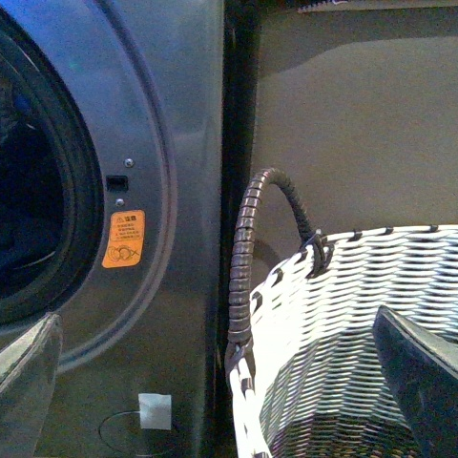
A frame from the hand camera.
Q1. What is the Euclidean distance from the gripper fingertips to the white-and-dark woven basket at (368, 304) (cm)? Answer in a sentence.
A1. From the end effector fingertips to the white-and-dark woven basket at (368, 304) it is 33.7 centimetres.

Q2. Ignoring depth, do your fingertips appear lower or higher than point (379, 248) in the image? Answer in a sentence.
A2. The fingertips are lower in the image.

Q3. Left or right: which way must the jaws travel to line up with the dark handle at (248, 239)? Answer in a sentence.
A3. With respect to the fingers, the dark handle at (248, 239) is located on the right.

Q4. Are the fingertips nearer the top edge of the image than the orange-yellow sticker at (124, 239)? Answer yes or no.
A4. No.

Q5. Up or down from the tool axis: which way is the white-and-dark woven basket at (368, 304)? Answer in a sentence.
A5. In the gripper's frame, pointing straight at the white-and-dark woven basket at (368, 304) requires the gripper to move down.

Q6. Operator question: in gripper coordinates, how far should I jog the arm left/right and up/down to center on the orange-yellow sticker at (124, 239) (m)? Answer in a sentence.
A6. The alignment correction needed for the orange-yellow sticker at (124, 239) in the end effector's frame is 0.058 metres left and 0.113 metres down.

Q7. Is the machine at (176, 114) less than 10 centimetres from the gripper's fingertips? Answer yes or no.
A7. No.

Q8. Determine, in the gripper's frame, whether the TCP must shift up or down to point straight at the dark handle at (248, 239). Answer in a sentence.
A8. In the gripper frame, the vertical direction toward the dark handle at (248, 239) is down.

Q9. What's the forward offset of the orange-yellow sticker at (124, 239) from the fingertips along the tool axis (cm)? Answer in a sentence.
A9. Only counting the approach direction, the orange-yellow sticker at (124, 239) is forward of the fingertip plane by 22.9 centimetres.

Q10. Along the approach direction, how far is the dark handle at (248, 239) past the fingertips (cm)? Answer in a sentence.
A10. The forward distance from the fingertips along the gripper's pointing direction to the dark handle at (248, 239) is 10.1 centimetres.

